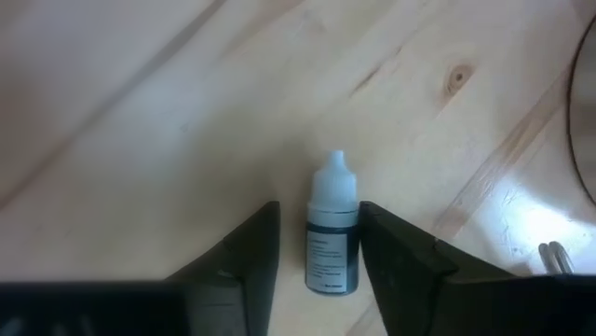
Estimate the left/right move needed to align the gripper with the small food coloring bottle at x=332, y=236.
0.1 centimetres right

